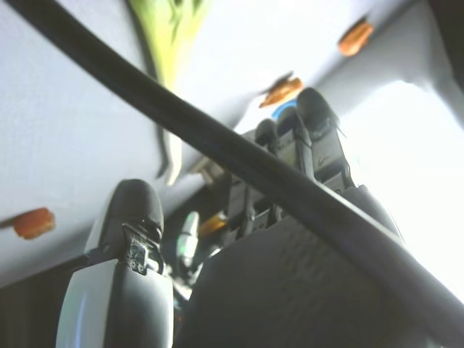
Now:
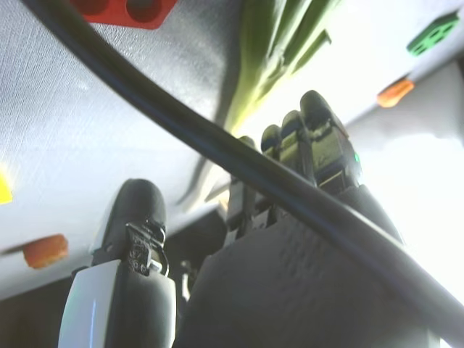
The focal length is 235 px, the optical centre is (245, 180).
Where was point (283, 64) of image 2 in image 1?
[175, 6]
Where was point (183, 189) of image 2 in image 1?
[156, 158]
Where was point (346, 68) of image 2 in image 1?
[279, 12]
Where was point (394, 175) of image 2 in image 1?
[370, 127]
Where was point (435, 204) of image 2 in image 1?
[412, 151]
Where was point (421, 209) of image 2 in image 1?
[399, 158]
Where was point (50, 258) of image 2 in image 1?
[38, 228]
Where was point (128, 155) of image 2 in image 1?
[75, 120]
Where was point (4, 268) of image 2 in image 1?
[5, 244]
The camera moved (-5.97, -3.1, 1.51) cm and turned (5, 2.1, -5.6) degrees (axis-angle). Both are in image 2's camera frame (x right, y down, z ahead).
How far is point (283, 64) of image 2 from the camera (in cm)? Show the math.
In image 1: (175, 6)
Lens distortion: small
Without the rotation = (175, 6) rotated by (-5, -2.1, 5.6) degrees = (186, 28)
Shift in x = 186 - 283 = -97 px
Pixels from centre = 186 - 245 = -59 px
Depth = (focal length * move right - pixels from centre * move ahead) / shift = (235 * (-5.97) - (-59) * 1.51) / (-97) = (-1402.95 - (-89.09)) / (-97) = -1313.86 / (-97) = 13.5 cm
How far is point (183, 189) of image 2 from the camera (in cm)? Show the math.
In image 1: (156, 158)
Lens distortion: small
Without the rotation = (156, 158) rotated by (-5, -2.1, 5.6) degrees = (148, 169)
Shift in x = 148 - 183 = -35 px
Pixels from centre = 148 - 245 = -97 px
Depth = (focal length * move right - pixels from centre * move ahead) / shift = (235 * (-5.97) - (-97) * 1.51) / (-35) = (-1402.95 - (-146.47)) / (-35) = -1256.48 / (-35) = 35.9 cm
